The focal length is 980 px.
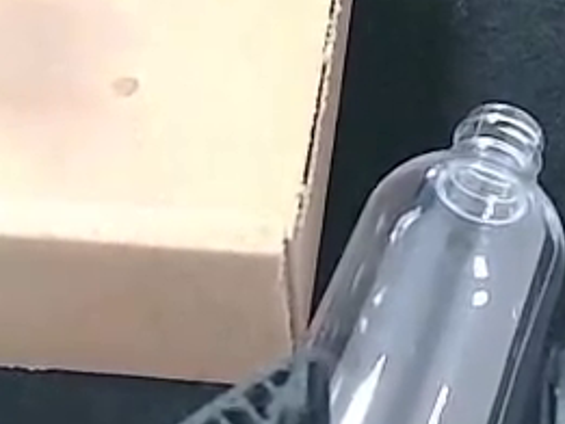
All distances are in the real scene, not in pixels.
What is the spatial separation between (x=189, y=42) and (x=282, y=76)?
27 millimetres

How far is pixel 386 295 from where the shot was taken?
17.3 centimetres

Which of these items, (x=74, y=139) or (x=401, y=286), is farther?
(x=74, y=139)

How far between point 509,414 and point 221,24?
0.13 m

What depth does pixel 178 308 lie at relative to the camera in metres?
0.17

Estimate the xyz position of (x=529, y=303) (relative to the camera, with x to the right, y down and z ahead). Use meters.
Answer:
(0.044, 0.017, 0.172)

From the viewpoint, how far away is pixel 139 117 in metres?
0.24

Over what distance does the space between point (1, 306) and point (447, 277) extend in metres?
0.08

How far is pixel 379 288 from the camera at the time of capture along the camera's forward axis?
0.17 meters

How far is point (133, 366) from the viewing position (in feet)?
0.65

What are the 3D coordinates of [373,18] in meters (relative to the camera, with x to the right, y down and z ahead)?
(0.024, -0.051, 0.259)

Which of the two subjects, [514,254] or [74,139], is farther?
[74,139]

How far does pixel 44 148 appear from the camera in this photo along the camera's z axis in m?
0.24

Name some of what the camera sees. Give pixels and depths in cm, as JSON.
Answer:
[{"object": "uncapped bottle", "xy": [442, 247], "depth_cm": 17.7}]

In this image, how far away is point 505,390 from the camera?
164 mm

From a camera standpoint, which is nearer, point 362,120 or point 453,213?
point 453,213

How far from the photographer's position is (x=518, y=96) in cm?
24.1

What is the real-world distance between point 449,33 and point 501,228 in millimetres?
91
